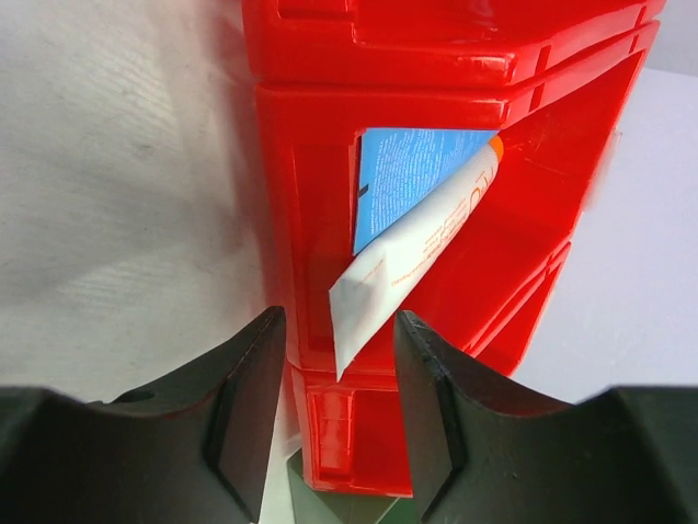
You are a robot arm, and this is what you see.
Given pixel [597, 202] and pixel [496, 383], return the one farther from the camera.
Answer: Pixel [597, 202].
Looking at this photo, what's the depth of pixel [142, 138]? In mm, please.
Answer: 125 mm.
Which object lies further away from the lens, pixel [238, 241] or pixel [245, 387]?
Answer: Pixel [238, 241].
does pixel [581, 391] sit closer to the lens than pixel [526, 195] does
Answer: No.
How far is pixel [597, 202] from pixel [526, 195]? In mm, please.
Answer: 267 mm.
